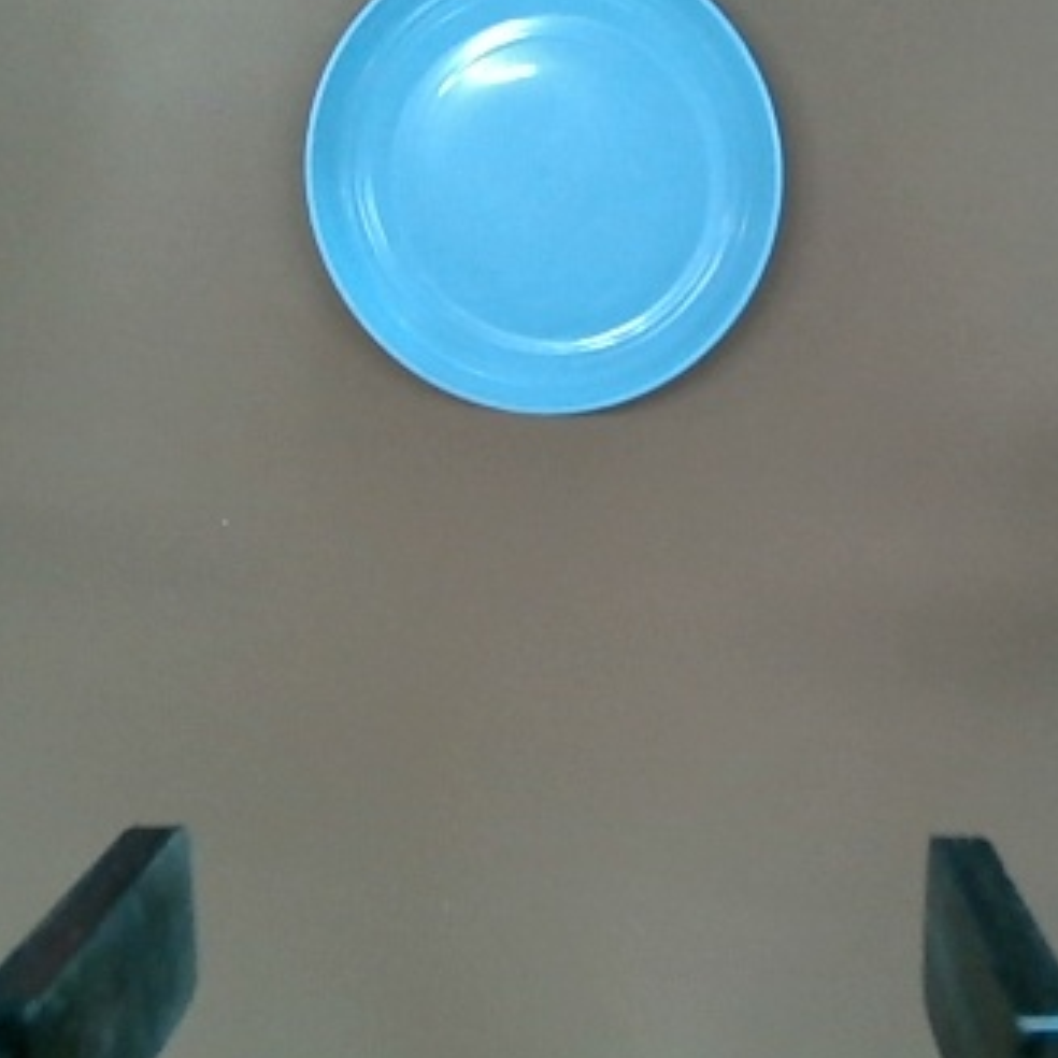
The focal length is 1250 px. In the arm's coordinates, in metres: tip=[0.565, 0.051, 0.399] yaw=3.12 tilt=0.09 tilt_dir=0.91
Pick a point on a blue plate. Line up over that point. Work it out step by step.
Blue plate: at (540, 179)
Where the gripper would land: (665, 384)
Error right in the picture ≈ -0.053 m
Error up in the picture ≈ 0.088 m
Picture right, in the arm's axes = (cos(yaw), sin(yaw)) = (cos(3.12), sin(3.12)) = (-1.000, 0.022)
Picture up, in the arm's axes = (-sin(yaw), cos(yaw)) = (-0.022, -1.000)
Move = error right × picture right + error up × picture up = -0.053 × (-1.000, 0.022) + 0.088 × (-0.022, -1.000) = (0.051, -0.089) m
Goal = tip + move = (0.565, 0.051) + (0.051, -0.089) = (0.616, -0.038) m
Length of the move = √(0.051² + (-0.089)²) = 0.103 m
Already lined up (within 0.02 m)? 0.103 ≥ 0.02, so no
